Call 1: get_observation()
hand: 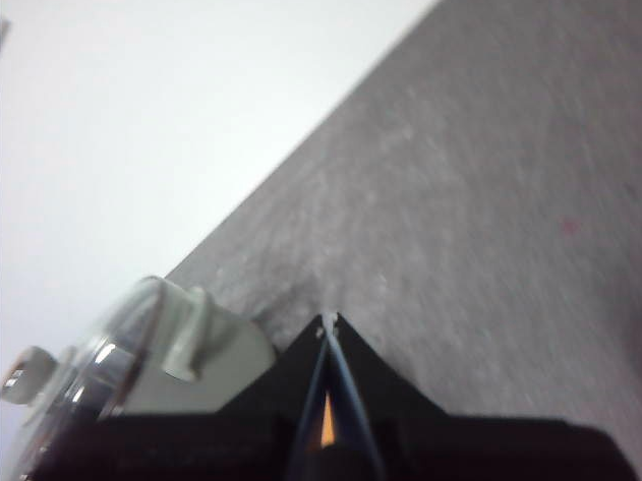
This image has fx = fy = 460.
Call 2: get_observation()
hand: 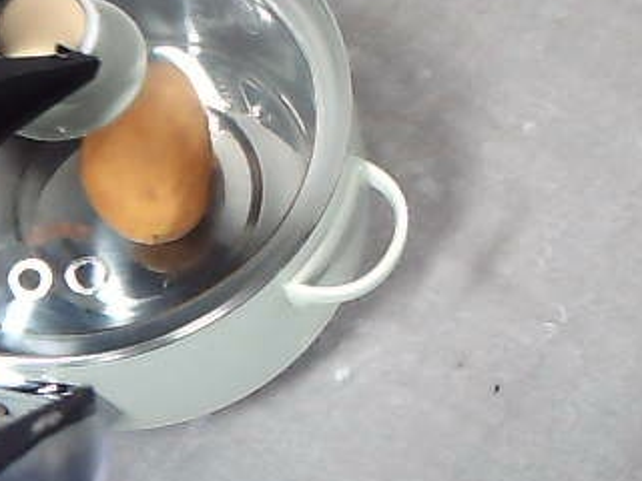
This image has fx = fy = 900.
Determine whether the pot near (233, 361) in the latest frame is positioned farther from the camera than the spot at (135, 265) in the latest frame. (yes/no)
No.
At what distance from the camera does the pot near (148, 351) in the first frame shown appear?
~13.2 in.
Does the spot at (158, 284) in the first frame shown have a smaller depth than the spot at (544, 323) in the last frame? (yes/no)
Yes.
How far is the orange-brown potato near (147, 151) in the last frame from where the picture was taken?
~17.5 in.
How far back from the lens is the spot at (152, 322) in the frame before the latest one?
~13.8 in.
